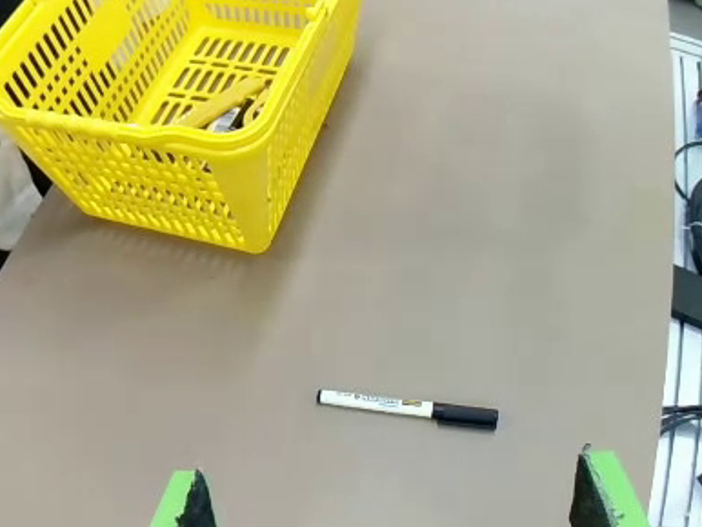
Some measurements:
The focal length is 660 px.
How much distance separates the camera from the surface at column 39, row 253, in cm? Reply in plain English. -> Roughly 57.3 centimeters from the viewpoint.
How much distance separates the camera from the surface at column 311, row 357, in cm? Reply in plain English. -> Roughly 51.5 centimeters from the viewpoint.
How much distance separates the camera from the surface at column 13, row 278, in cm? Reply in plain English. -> Roughly 56.0 centimeters from the viewpoint.
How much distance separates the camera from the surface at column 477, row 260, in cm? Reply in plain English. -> Roughly 55.6 centimeters from the viewpoint.
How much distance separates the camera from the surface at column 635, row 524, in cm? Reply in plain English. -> Roughly 10.2 centimeters from the viewpoint.
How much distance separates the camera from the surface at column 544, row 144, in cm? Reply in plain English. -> Roughly 62.2 centimeters from the viewpoint.
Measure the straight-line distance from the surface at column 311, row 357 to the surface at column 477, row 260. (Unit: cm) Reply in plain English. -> Looks like 16.4 centimeters.
